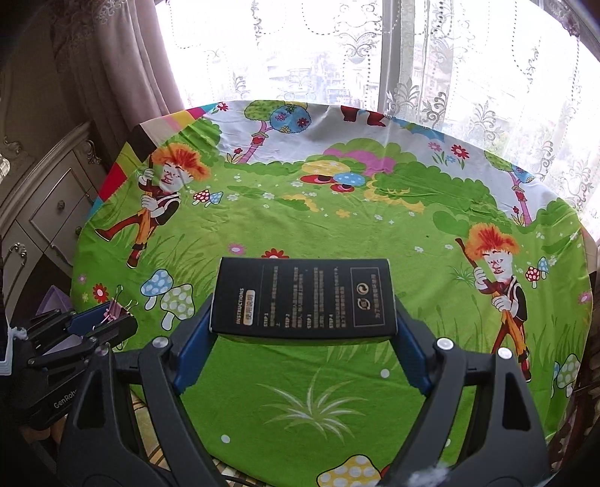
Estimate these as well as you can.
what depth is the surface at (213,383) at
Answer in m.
0.192 m or so.
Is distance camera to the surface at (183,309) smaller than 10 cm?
no
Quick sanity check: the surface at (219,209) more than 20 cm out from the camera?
yes
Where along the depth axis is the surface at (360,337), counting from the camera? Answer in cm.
Close to 8.3 cm.
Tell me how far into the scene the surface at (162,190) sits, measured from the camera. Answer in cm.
I'd say 37.4 cm.
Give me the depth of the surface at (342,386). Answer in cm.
Roughly 18.9 cm.
